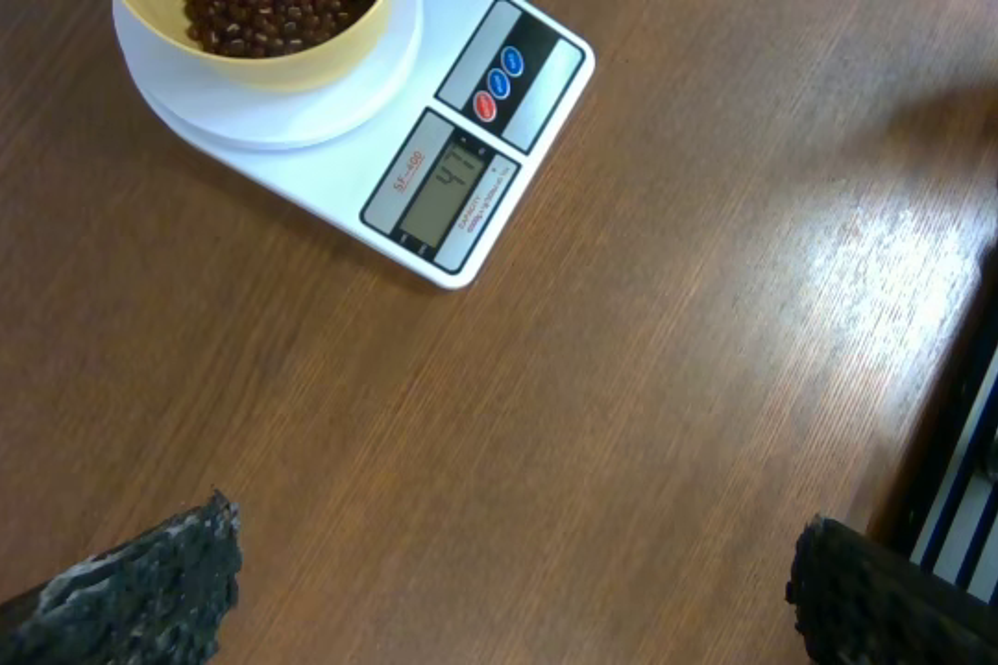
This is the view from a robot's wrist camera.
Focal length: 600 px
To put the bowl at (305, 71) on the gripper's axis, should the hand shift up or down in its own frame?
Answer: Up.
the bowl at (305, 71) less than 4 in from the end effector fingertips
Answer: No.
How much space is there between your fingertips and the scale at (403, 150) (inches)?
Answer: About 9.6 in.
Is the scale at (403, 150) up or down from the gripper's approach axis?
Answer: Up.
